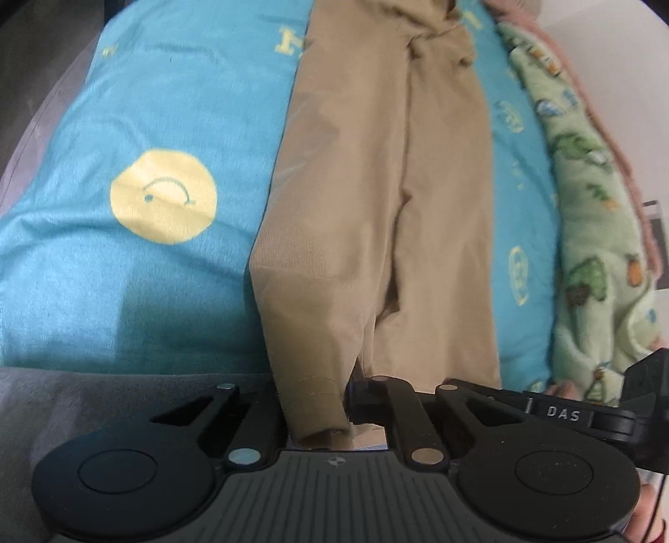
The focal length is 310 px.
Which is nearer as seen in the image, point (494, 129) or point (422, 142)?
point (422, 142)

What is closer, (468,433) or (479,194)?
(468,433)

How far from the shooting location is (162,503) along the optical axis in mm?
40

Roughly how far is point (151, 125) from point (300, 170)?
109mm

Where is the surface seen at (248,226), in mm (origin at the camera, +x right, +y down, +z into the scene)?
(-55, -39, 185)

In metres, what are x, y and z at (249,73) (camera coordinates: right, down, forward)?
(-0.070, -0.173, 0.197)

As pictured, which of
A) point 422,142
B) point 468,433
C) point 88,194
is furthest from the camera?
point 422,142

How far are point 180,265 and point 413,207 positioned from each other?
0.594 ft

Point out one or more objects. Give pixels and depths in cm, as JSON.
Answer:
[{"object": "tan trousers", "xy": [376, 167], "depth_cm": 21.1}, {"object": "pale green fleece cover", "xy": [593, 234], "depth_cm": 39.5}, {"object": "blue blanket", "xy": [158, 105], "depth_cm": 16.1}]

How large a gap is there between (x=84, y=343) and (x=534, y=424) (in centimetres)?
20.7

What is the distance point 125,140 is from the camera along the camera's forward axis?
0.489 ft

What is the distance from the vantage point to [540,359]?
38.7 centimetres

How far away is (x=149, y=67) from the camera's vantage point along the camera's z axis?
0.525 feet

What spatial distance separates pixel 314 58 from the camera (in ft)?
0.718

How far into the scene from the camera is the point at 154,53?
0.162 metres

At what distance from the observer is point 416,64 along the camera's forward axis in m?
0.296

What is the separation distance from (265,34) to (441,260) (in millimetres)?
266

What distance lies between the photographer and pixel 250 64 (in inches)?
7.80
